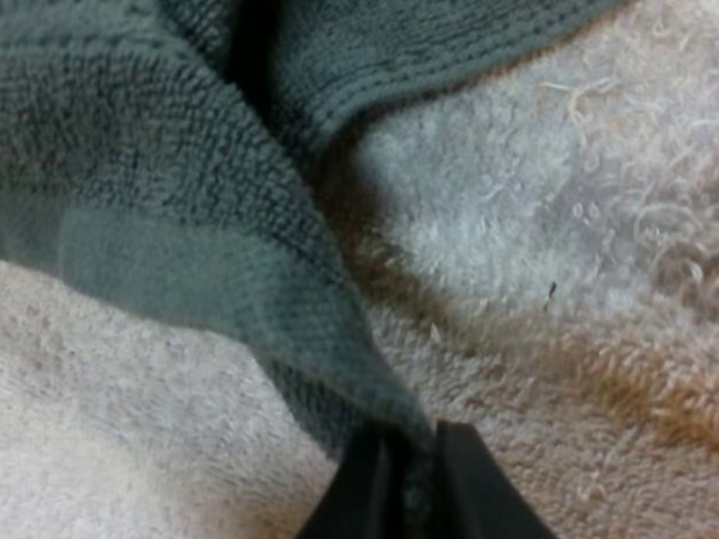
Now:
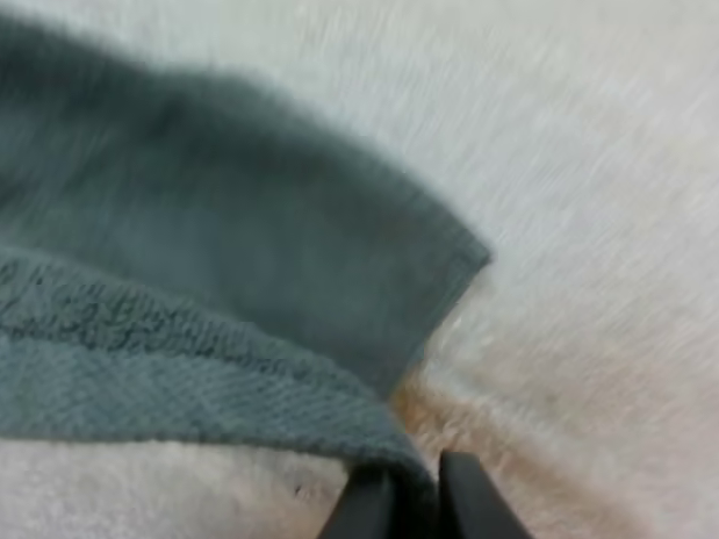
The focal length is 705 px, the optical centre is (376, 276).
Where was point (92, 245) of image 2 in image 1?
out of view
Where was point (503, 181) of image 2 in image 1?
out of view
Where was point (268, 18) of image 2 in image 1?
out of view
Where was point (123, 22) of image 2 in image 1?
out of view
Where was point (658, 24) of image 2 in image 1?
out of view
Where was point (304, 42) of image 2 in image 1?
out of view
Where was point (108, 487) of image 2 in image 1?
[220, 373]
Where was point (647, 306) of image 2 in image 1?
out of view
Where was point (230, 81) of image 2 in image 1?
out of view
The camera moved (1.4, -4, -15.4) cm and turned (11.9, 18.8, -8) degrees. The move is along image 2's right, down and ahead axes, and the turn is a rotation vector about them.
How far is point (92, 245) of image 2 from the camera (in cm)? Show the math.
In image 1: out of view, so can't triangulate
Estimated depth ≈ 23.8 cm
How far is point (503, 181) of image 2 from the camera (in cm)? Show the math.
In image 1: out of view, so can't triangulate
Estimated depth ≈ 34.6 cm
